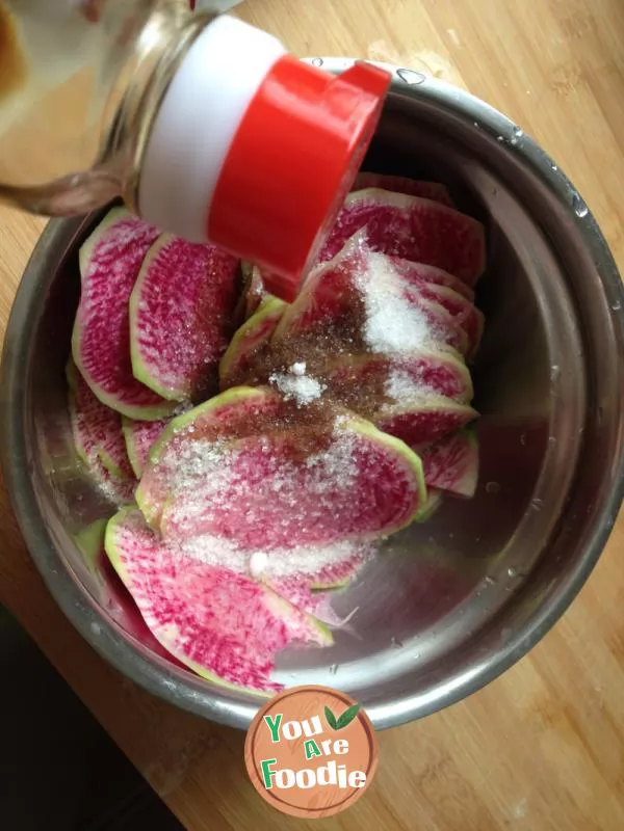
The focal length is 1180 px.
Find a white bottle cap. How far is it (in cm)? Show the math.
Location: (257, 150)
Endpoints: (224, 247), (290, 56)
Size in the image = √((290 − 224)² + (247 − 56)²) = 202 px
Real size ≈ 4.2 cm
Distance from the camera = focal length × real size ÷ size in the image = 1180 × 4.2 ÷ 202 = 24.5 cm
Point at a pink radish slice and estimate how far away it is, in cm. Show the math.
Location: (293, 487)
Endpoints: (139, 502), (422, 481)
Size in the image = √((422 − 139)² + (502 − 481)²) = 284 px
Real size ≈ 8.5 cm
Distance from the camera = focal length × real size ÷ size in the image = 1180 × 8.5 ÷ 284 = 35.3 cm
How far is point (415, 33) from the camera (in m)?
0.360
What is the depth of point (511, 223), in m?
0.341
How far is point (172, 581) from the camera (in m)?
0.344
